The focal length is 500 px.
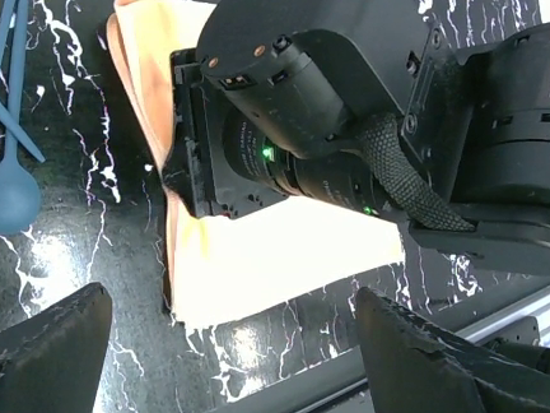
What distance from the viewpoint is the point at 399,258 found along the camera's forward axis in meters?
0.512

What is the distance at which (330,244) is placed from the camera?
1.514 feet

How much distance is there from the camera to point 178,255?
1.204 feet

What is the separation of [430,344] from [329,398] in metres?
0.390

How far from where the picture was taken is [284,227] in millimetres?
434

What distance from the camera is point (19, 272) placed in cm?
31.2

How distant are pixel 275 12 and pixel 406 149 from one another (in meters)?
0.065

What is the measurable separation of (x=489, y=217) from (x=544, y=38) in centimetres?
6.6

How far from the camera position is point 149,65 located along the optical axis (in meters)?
0.344

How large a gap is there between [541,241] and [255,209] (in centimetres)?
17.8

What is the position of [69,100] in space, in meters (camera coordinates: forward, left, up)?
(0.341, 0.144, 0.074)

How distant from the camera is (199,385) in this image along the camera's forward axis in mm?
378

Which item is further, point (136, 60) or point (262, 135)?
point (136, 60)

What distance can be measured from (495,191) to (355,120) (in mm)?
54

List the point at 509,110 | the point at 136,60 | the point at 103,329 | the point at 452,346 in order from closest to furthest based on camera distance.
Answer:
the point at 452,346 → the point at 103,329 → the point at 509,110 → the point at 136,60

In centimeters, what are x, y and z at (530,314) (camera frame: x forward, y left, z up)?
(65.2, -32.9, -13.9)

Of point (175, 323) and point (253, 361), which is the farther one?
point (253, 361)

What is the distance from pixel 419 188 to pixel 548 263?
49mm

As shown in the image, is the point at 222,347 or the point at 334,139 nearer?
the point at 334,139

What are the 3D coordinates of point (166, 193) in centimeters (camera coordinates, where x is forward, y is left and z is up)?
(37.2, 8.2, 1.0)

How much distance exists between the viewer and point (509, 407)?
66 millimetres

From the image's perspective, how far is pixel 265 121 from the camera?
188 mm

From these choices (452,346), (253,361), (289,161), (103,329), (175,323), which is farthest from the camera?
(253,361)
